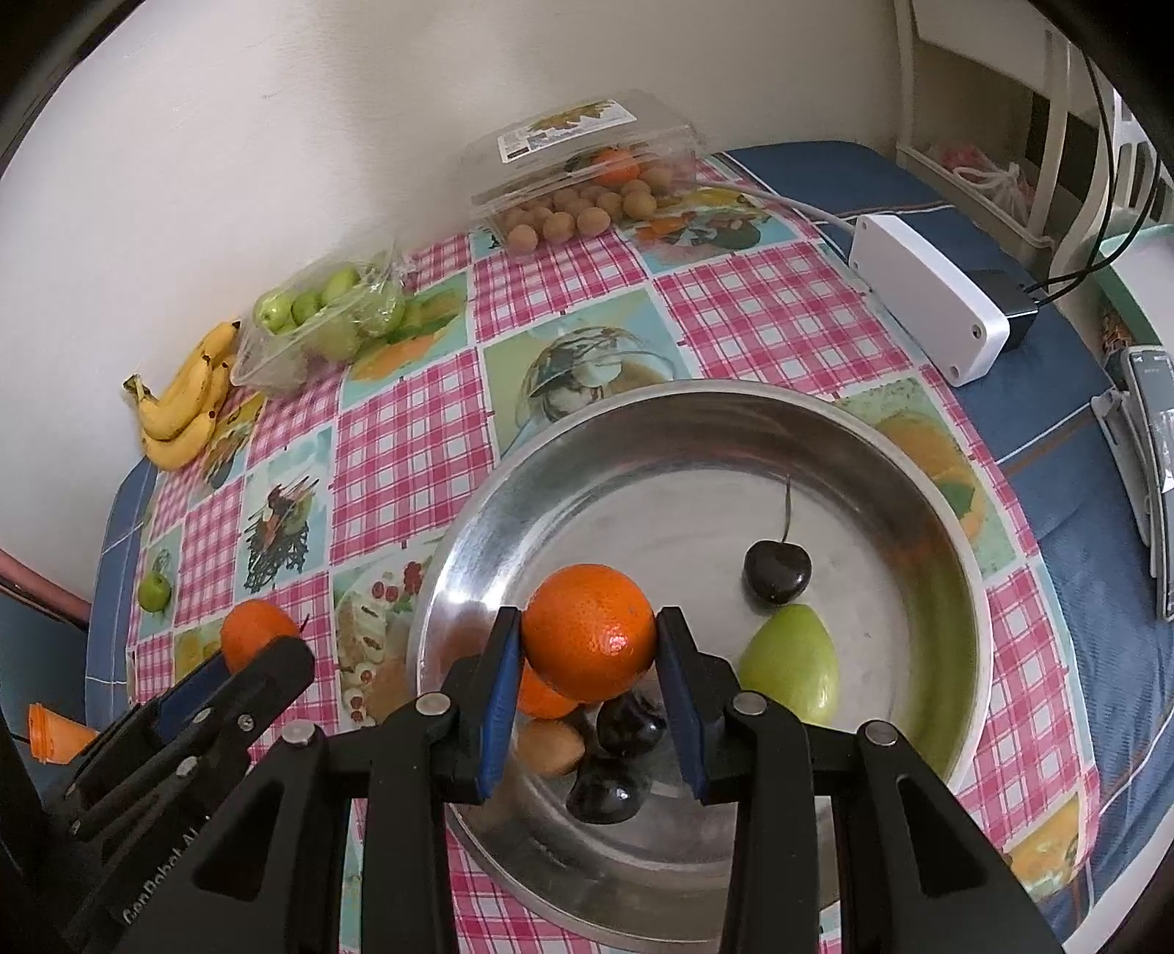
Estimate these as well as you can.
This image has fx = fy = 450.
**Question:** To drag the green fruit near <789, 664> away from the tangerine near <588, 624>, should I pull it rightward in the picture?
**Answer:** Yes.

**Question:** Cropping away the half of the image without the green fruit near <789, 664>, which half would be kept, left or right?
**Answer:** Right.

